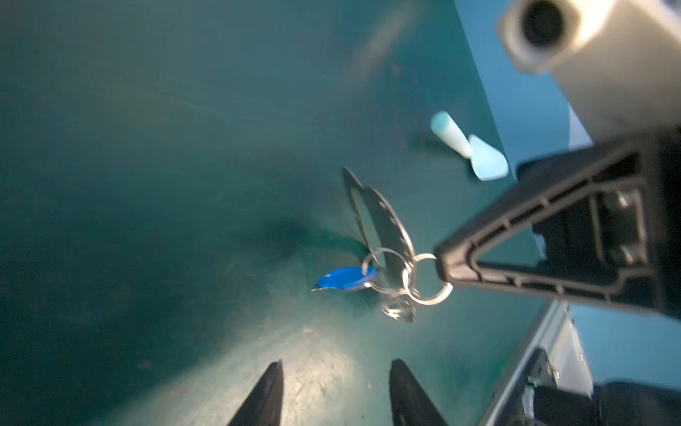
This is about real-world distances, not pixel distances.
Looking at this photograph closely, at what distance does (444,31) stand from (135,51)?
0.496 metres

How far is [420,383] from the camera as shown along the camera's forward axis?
0.783 ft

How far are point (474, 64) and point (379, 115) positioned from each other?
37.3 cm

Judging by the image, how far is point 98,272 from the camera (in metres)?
0.125

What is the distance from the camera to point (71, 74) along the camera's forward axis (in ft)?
0.443

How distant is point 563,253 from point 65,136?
0.844 feet

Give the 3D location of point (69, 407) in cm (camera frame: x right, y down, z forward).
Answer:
(-12.5, 7.5, 11.1)

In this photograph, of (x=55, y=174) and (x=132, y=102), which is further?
(x=132, y=102)

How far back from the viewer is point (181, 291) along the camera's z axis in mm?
144

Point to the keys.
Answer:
[346, 277]

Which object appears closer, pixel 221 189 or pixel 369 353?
pixel 221 189

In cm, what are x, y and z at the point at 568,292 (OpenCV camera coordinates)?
(10.1, 2.3, 10.3)

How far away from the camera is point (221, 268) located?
158 mm

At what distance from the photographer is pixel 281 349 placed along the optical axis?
170 millimetres

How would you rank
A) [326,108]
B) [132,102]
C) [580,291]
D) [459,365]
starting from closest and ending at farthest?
[580,291]
[132,102]
[326,108]
[459,365]

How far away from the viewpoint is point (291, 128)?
0.689 feet

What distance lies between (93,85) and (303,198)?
0.463 ft

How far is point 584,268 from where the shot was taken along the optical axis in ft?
0.336
